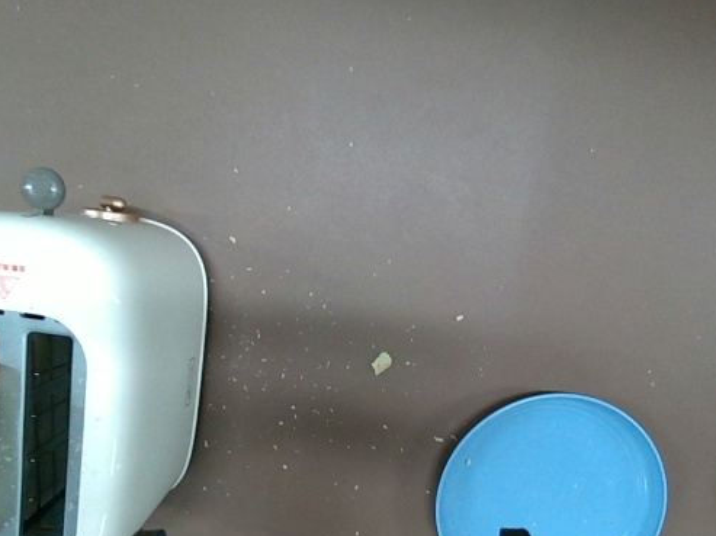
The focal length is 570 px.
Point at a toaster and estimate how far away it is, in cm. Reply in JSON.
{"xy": [90, 299], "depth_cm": 30.2}
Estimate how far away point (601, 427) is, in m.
0.482
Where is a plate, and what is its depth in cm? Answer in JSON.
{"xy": [558, 467], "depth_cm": 49.1}
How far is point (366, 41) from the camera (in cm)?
43.4
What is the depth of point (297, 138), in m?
0.445
